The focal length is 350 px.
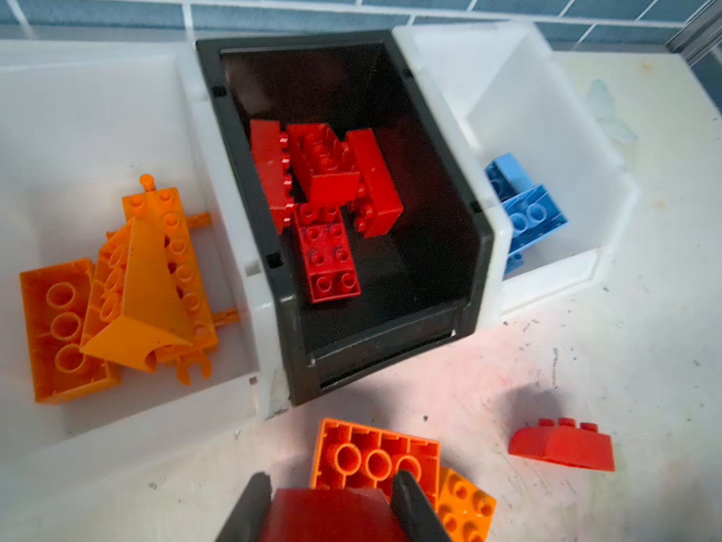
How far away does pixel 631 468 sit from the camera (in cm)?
26.0

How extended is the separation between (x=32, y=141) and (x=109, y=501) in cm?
18.2

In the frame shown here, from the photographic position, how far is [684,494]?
266 mm

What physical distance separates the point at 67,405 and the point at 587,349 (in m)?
0.348

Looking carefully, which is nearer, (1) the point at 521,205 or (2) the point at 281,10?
(1) the point at 521,205

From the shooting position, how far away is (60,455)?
0.130 metres

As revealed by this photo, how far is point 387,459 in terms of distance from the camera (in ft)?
0.578

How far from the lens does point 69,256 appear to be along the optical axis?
195 mm

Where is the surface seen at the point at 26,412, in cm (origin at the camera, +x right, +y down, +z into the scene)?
(-14.7, 5.8, 14.0)

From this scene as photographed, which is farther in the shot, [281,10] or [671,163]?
[671,163]

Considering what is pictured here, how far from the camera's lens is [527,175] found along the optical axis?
28.0 centimetres

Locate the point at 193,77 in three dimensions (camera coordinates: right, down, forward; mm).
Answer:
(-85, -91, 172)

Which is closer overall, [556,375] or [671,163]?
[556,375]

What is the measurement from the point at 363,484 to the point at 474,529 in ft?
0.228

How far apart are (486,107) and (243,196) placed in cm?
24.2

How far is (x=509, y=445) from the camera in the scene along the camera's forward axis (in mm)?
237

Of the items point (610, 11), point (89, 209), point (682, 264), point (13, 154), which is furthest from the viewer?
point (610, 11)

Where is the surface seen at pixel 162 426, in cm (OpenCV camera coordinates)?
(-8.9, 6.5, 14.8)

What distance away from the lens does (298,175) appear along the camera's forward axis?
0.789 ft

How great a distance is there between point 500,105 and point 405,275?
160 mm

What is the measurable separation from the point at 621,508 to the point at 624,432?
0.048 meters

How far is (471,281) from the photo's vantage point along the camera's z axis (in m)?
0.202

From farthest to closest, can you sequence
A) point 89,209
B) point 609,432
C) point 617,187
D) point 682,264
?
point 682,264
point 609,432
point 617,187
point 89,209
